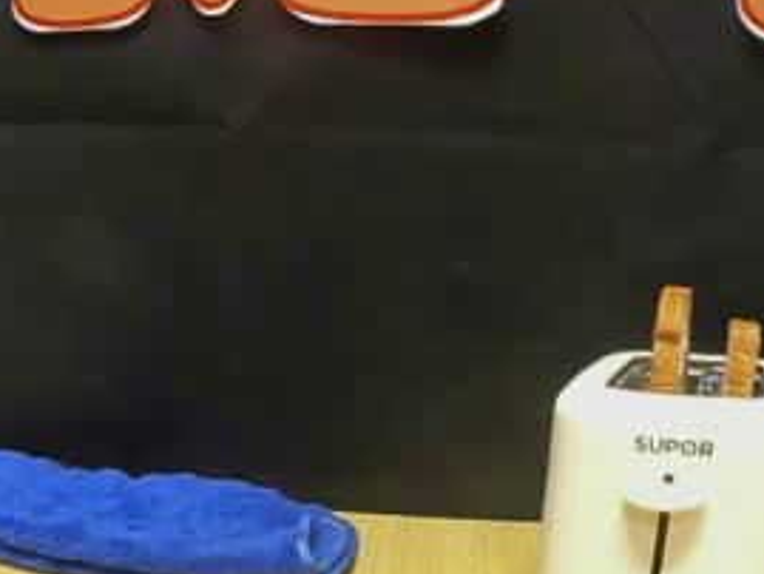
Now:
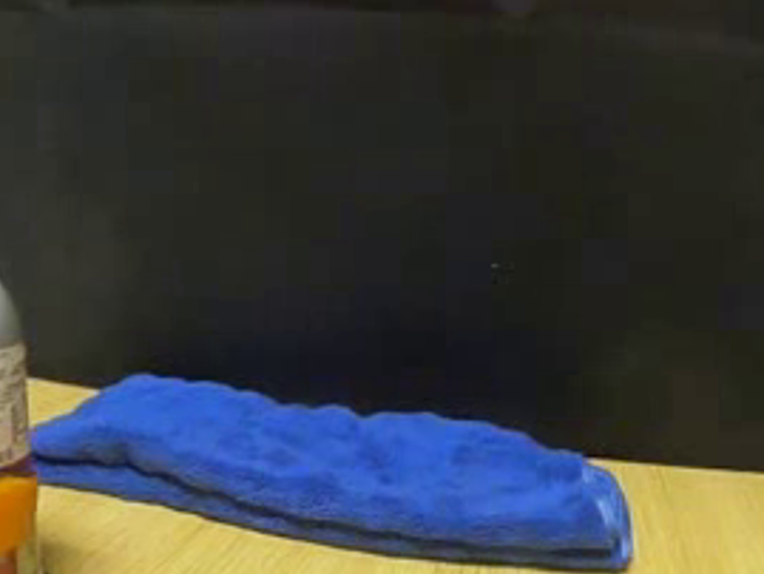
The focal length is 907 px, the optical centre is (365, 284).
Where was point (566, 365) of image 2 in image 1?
[304, 427]
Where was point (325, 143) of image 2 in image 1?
[87, 241]
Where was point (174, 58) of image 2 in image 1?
out of view
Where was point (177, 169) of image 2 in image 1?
out of view
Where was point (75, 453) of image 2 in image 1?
out of view
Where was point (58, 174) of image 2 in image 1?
out of view
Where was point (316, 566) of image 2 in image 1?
out of view
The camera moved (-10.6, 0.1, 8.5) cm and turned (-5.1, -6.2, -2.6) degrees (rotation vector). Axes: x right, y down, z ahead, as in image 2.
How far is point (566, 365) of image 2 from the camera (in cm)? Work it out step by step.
In image 1: (304, 427)
Lens distortion: too large to triangulate
Depth by eye ~ 56.4 cm
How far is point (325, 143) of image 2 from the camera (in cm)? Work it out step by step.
In image 1: (87, 241)
Lens distortion: too large to triangulate
Depth by eye ~ 57.5 cm
